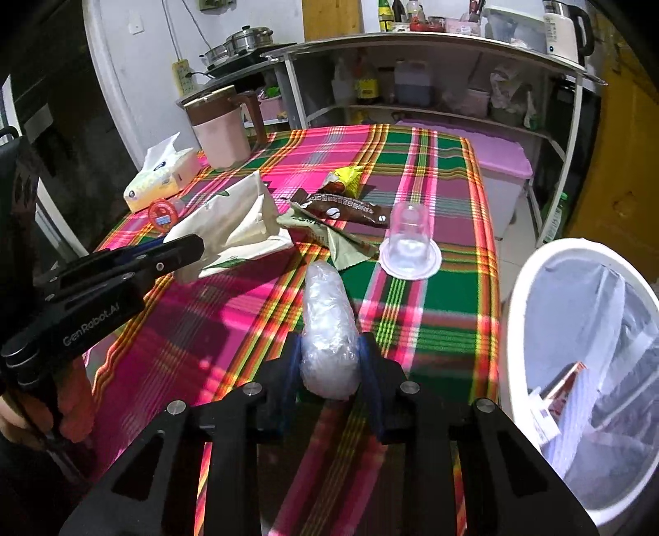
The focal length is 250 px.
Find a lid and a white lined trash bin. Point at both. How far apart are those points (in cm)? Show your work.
Lid: at (409, 243), depth ≈ 18.7 cm
White lined trash bin: at (513, 305), depth ≈ 12.8 cm
Gap in the image plane ≈ 7.0 cm
Depth gap = 18.7 - 12.8 = 5.9 cm
Total distance = √(gap in the image plane² + depth gap²) = √(7.0² + 5.9²) = 9.2 cm
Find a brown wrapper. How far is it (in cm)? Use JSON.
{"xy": [346, 205], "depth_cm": 21.3}
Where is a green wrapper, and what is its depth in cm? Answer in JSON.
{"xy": [341, 243], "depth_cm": 18.9}
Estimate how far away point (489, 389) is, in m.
0.108
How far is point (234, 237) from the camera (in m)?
0.174
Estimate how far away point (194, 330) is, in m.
0.173
